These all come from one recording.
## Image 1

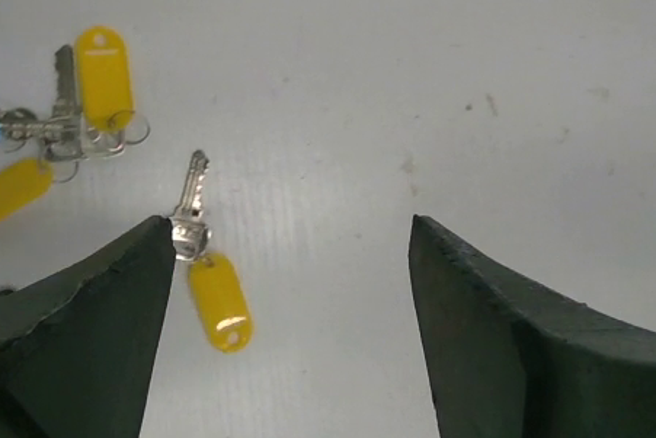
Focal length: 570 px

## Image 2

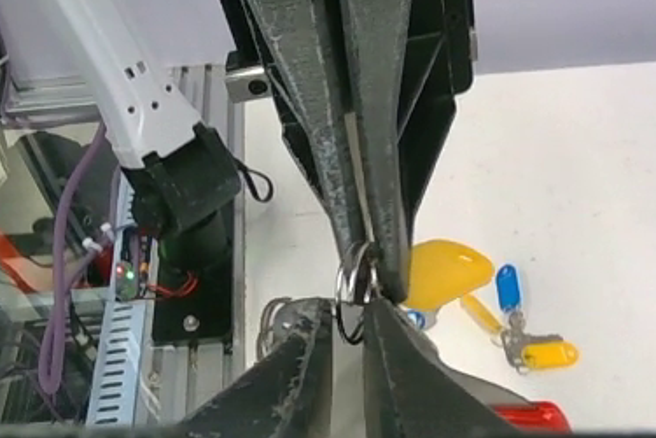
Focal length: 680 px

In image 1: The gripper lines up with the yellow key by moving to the left.
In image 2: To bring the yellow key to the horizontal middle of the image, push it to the left.
